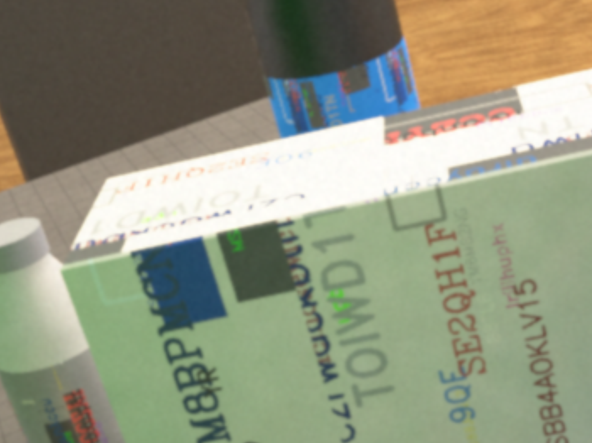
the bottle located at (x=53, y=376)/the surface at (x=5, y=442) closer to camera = The bottle located at (x=53, y=376).
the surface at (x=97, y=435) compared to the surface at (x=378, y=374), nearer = The surface at (x=378, y=374).
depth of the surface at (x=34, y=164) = 1.731 m.
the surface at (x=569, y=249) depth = 0.309 m.
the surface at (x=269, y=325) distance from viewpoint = 0.322 m.
